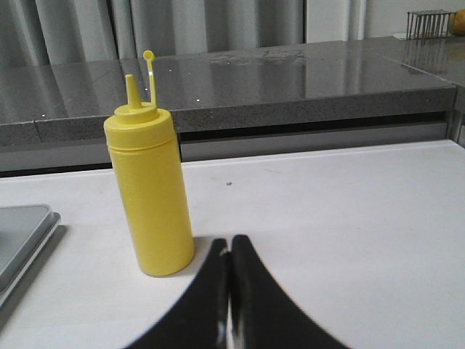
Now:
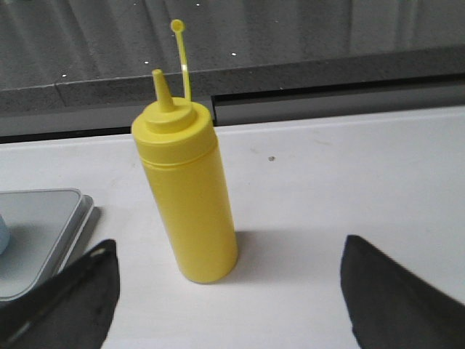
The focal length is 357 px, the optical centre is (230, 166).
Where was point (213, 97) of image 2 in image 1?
[178, 134]
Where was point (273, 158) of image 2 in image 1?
[230, 183]
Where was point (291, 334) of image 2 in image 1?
hidden
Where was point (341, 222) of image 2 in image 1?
[287, 228]
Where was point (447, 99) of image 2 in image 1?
[377, 140]
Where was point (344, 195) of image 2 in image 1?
[290, 209]
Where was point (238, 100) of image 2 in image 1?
[201, 139]
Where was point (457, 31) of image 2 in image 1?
[379, 84]
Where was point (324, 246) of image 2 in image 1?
[272, 245]
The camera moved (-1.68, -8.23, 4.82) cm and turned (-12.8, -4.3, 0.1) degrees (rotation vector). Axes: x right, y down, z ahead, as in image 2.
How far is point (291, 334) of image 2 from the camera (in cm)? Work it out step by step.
In image 1: hidden, so can't triangulate
Depth ≈ 29.8 cm
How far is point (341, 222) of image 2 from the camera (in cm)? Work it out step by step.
In image 1: (287, 228)
Lens distortion: small
With the camera's turn undone = (287, 228) rotated by (12.8, 4.3, -0.1) degrees = (314, 148)
Disparity in y = 148 - 222 = -74 px
Pixels from centre = 148 - 166 = -18 px
Depth = (focal length × move down - pixels from centre × move ahead) / disparity = (357 × (-8.23) - (-18) × 4.82) / (-74) = (-2938.11 - (-86.76)) / (-74) = -2851.35 / (-74) = 38.5 cm
